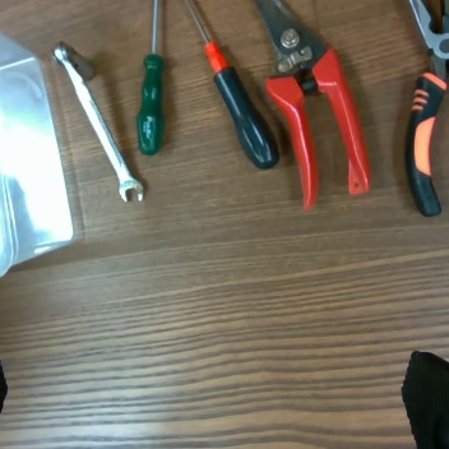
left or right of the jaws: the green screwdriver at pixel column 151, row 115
Should be left.
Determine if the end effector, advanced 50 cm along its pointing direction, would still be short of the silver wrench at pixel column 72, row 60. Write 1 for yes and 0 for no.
0
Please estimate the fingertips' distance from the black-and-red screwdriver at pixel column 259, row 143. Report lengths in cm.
That's about 21.3 cm.
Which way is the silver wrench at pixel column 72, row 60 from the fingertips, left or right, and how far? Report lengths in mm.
Around 101 mm left.
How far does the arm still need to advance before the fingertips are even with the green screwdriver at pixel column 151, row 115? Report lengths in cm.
It's 23.6 cm.
